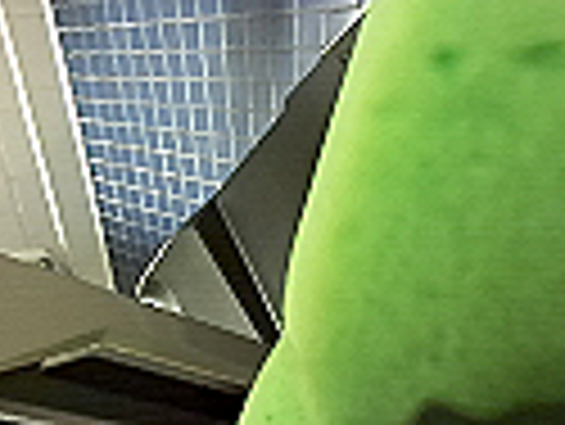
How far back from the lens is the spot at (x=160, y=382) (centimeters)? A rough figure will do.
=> Approximately 25 centimeters.
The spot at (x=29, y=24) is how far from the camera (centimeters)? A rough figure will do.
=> Its depth is about 96 centimeters.
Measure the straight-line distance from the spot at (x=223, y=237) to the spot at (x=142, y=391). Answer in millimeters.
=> They're about 282 millimeters apart.
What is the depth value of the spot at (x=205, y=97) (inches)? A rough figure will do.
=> The depth is 31 inches.
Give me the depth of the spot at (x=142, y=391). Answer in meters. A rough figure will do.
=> Looks like 0.24 meters.
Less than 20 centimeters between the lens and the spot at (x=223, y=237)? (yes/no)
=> No.
